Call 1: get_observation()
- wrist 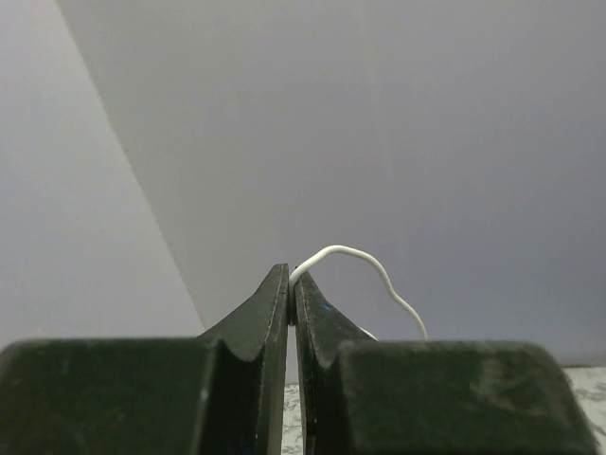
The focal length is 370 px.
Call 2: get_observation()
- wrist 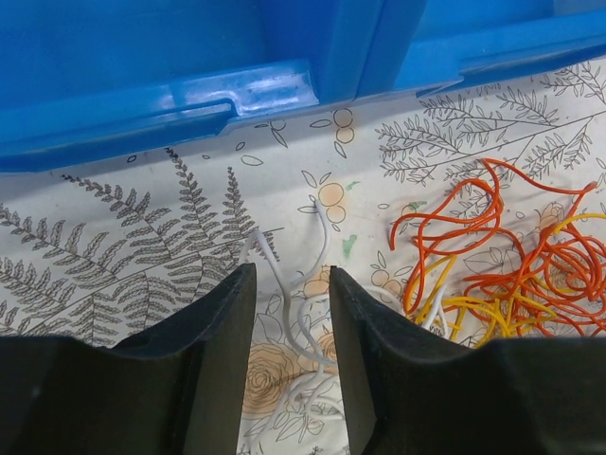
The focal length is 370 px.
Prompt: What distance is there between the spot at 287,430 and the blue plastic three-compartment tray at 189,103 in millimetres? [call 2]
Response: Roughly 167 mm.

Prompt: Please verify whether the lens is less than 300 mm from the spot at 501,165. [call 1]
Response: No.

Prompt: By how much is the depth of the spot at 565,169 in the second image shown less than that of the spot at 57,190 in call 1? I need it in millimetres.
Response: 245 mm.

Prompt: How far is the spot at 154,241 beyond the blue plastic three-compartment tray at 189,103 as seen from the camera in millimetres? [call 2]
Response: Roughly 57 mm.

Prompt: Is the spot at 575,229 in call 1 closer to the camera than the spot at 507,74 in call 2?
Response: No.

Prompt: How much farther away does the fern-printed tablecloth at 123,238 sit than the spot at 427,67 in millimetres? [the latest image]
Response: Roughly 39 mm.

